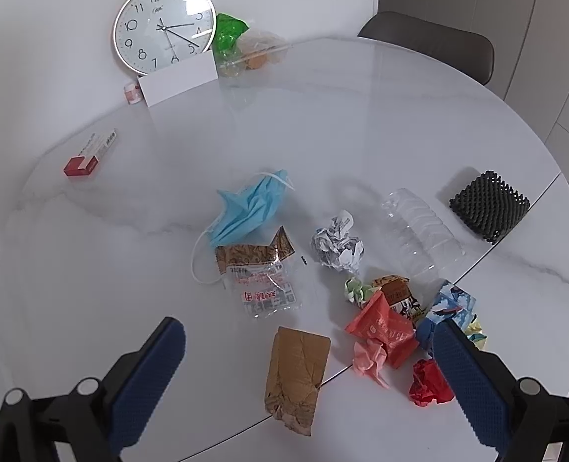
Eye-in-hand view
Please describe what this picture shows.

A white table holds assorted litter, including crumpled wrappers, a blue face mask, a clear plastic cup and pieces of brown material, with a clock standing towards the back and dark gripper fingers at the lower edges.

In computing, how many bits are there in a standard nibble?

Four bits

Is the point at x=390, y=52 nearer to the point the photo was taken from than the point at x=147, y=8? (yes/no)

No.

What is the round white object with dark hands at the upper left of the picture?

It is an analogue clock.

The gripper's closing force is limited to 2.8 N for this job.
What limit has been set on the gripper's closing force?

2.8 N

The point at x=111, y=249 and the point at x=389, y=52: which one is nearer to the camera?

The point at x=111, y=249.

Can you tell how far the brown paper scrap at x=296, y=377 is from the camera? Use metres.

0.261 metres.

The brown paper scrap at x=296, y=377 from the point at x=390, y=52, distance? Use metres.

0.876 metres.

